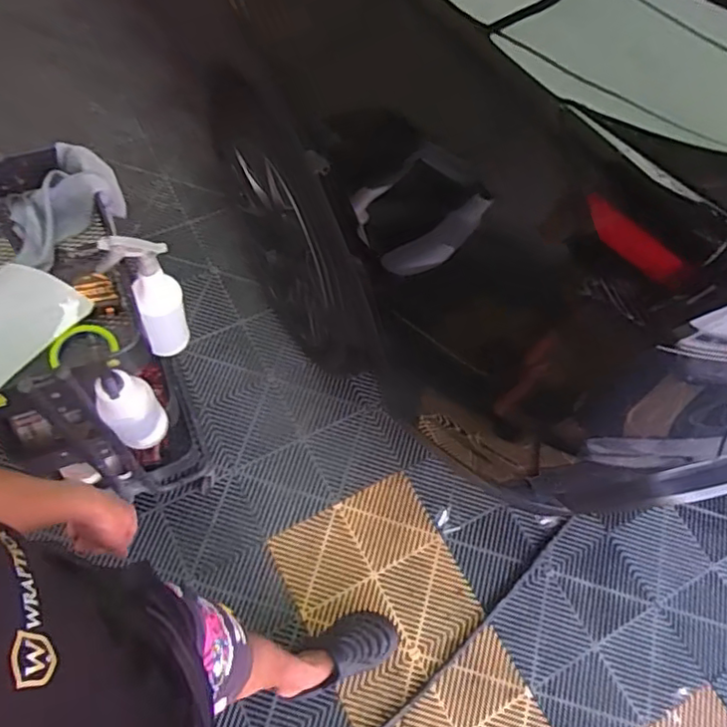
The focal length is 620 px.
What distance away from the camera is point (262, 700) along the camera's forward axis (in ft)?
4.622

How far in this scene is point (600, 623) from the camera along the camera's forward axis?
5.020 ft

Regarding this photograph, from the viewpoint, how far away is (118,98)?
224.0cm

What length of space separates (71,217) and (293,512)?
2.897 ft

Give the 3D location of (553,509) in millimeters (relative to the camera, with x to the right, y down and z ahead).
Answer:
(380, 292, 1239)

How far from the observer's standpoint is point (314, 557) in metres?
1.552

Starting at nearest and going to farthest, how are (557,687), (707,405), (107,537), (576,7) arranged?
(107,537) → (707,405) → (576,7) → (557,687)

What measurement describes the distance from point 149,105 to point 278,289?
92.0cm

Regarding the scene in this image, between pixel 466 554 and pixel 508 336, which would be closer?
pixel 508 336

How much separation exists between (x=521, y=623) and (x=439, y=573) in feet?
0.739

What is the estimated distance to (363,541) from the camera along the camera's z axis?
1.581m

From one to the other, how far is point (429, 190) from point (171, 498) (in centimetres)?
99.1

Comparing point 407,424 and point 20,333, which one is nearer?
point 20,333

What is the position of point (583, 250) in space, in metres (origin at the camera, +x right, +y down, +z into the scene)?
(0.382, -0.197, 1.076)

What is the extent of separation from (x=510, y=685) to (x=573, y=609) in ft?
0.806

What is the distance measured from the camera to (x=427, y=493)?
1636mm

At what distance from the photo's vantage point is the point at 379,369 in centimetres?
153.5

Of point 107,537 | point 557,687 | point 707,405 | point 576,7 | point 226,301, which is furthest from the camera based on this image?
point 226,301

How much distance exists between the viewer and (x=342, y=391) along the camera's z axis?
175.4 centimetres

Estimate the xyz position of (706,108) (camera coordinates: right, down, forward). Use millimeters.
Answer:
(652, -485, 1175)

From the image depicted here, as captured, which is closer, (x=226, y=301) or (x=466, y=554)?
(x=466, y=554)

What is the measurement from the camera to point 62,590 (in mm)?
346

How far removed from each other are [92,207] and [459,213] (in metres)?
0.678
